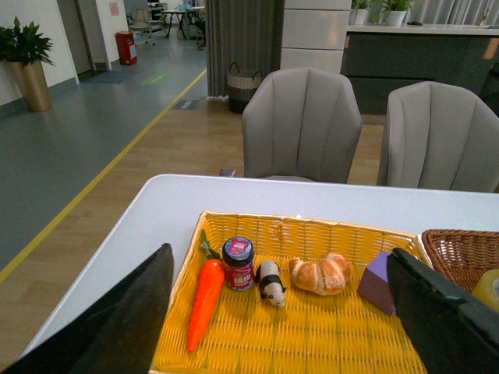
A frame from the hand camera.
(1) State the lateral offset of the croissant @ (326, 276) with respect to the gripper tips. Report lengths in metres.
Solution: Right: 0.107 m.
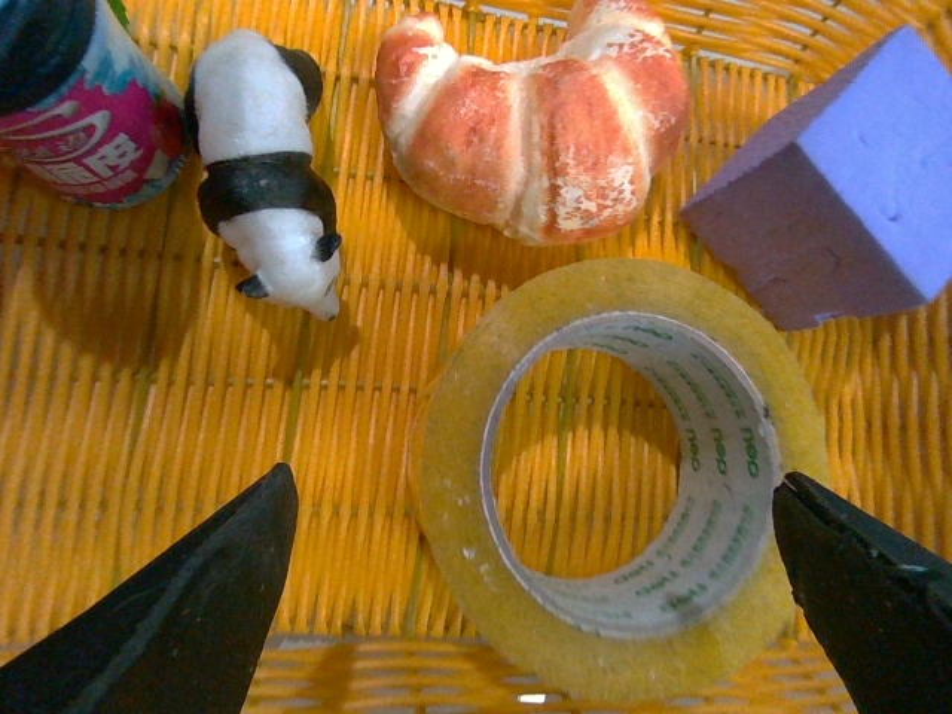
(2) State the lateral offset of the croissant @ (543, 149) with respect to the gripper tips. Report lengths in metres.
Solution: Right: 0.010 m.
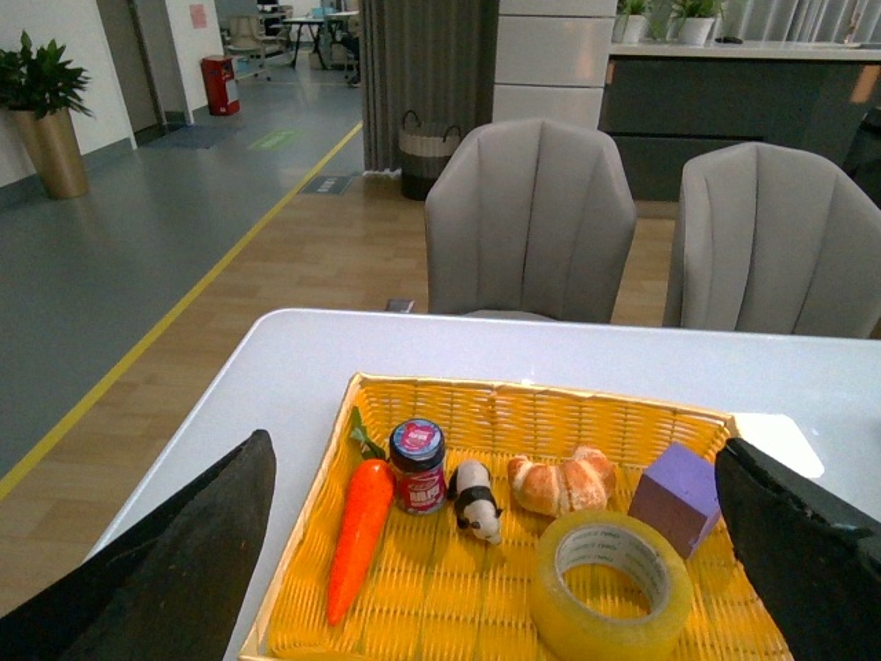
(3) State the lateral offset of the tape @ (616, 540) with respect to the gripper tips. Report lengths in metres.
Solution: Right: 0.131 m.
